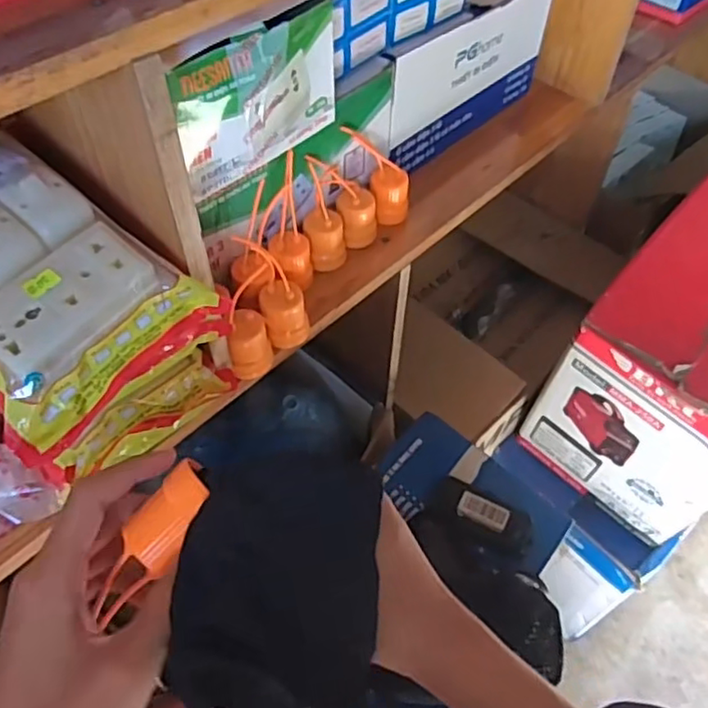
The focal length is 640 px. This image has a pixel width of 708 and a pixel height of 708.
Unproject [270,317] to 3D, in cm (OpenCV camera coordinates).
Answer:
(-7.0, -3.1, 53.6)

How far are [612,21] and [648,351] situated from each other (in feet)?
1.277

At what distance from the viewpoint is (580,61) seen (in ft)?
2.605

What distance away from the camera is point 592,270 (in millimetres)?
1037

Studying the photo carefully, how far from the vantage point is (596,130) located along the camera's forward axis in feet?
3.097

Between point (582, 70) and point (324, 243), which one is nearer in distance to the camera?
point (324, 243)

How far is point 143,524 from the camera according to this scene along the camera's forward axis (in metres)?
0.310

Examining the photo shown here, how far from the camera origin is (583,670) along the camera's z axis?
1.039 meters

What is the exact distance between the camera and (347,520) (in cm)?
30.8

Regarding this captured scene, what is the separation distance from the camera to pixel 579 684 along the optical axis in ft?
3.366

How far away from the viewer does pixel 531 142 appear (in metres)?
0.775

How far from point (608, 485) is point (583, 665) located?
405mm

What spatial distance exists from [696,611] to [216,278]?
3.371 ft

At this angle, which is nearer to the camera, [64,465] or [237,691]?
[237,691]

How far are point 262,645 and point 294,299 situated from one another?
0.305 metres

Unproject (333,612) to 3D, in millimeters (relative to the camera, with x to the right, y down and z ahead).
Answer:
(-9, 120, 296)

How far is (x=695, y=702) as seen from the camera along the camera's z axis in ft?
3.273

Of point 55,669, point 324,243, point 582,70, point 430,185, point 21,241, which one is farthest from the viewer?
point 582,70

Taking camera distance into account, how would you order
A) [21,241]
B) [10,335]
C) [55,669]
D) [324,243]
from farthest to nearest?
[324,243]
[21,241]
[10,335]
[55,669]

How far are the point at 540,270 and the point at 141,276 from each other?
760 mm

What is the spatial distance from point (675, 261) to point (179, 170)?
615mm

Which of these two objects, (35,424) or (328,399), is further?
(328,399)

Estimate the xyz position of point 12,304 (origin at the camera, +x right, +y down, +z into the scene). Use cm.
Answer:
(-19.7, -2.9, 36.7)
